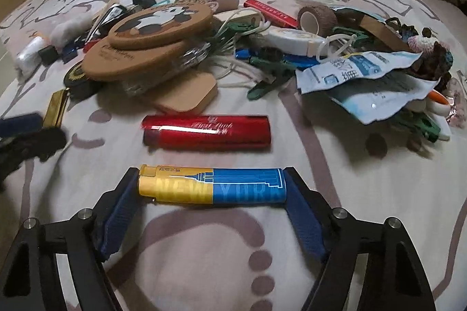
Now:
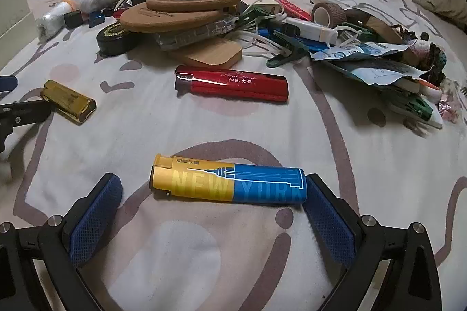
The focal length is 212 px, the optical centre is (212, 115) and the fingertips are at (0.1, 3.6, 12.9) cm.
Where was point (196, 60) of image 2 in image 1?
[165, 106]
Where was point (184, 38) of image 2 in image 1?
[149, 80]
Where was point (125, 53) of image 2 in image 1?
[95, 94]
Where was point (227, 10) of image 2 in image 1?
[198, 34]
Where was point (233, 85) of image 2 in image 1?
[206, 137]
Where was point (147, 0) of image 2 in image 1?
[109, 36]
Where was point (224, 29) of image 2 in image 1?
[194, 62]
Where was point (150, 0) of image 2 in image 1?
[110, 36]
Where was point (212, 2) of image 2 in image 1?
[176, 31]
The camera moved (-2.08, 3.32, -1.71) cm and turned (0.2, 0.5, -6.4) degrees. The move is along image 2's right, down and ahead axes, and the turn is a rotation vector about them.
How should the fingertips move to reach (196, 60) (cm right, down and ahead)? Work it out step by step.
In image 1: (165, 106)
Lens distortion: small
Corrected for the turn = (165, 106) rotated by (-0.2, -0.5, 6.4) degrees = (164, 101)
Parallax in y = 101 − 60 = 41 px
Pixels from centre = 101 − 115 = -14 px
Depth = (focal length × move down − pixels from centre × move ahead) ÷ parallax = (212 × 3.32 − (-14) × (-1.71)) ÷ 41 = (703.84 − 23.94) ÷ 41 = 679.9 ÷ 41 = 16.6 cm
Right of the camera = (x − centre x) × depth ÷ focal length = (196 − 212) × 16.6 ÷ 212 = -1.3 cm
Down from the camera = (y − centre y) × depth ÷ focal length = (60 − 115) × 16.6 ÷ 212 = -4.3 cm
Offset = (right, down, depth) − fingertips = (-1.3, -4.3, 16.6) − (0.1, 3.6, 12.9) = (-1.4, -7.9, 3.7) cm
If I closed now, would that point be between the fingertips? no
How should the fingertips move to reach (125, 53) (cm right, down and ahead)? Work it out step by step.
In image 1: (95, 94)
Lens distortion: too large to triangulate
Depth by eye ≈ 18.6 cm
Right of the camera ≈ -8.4 cm
Down from the camera ≈ -6.0 cm
Offset = (right, down, depth) − fingertips = (-8.4, -6.0, 18.6) − (0.1, 3.6, 12.9) = (-8.5, -9.6, 5.7) cm
If I closed now, would that point be between the fingertips? no
